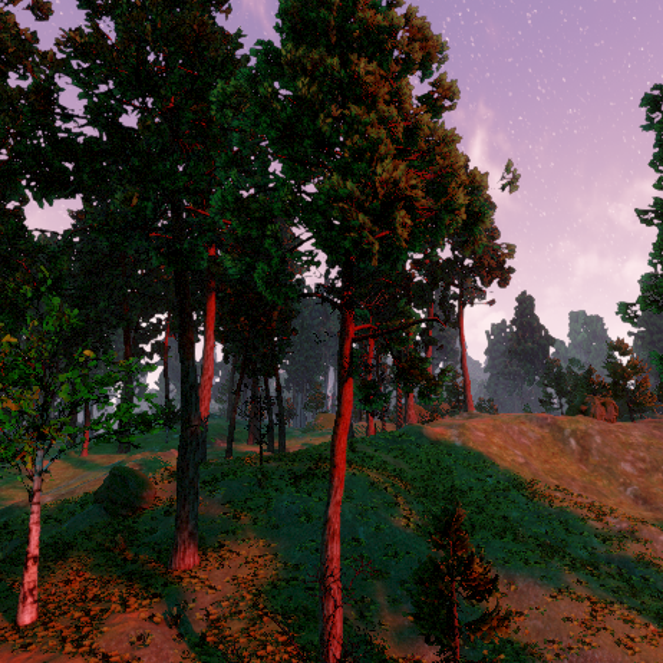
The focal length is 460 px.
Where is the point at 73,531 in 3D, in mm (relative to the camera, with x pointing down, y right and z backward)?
(10721, -13783, -25179)

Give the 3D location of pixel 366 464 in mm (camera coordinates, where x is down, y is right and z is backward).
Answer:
(8710, 2354, -30331)

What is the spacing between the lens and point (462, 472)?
34.7 meters

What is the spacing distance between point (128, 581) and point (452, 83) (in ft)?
71.3

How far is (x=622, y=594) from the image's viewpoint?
74.2ft

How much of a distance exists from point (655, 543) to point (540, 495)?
22.6ft

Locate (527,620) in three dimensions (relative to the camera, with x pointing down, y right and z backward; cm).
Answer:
(1289, 877, -2054)

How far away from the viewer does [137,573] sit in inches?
783

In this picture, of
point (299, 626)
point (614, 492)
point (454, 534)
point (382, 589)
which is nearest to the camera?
point (454, 534)

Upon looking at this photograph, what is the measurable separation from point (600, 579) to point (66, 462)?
5163cm

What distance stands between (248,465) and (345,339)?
71.0 feet

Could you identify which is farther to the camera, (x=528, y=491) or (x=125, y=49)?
(x=528, y=491)

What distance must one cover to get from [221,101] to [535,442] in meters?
40.6

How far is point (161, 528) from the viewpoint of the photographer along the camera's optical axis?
24.1m

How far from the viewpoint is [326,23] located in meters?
12.4

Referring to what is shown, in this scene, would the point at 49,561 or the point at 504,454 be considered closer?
the point at 49,561

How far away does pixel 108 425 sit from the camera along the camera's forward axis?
67.3ft

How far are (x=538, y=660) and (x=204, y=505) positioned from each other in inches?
681

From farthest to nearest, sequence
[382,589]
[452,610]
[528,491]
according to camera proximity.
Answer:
[528,491] → [382,589] → [452,610]

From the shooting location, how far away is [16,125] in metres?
24.7

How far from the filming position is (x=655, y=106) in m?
15.9

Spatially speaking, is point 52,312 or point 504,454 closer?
point 52,312

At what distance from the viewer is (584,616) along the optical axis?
812 inches
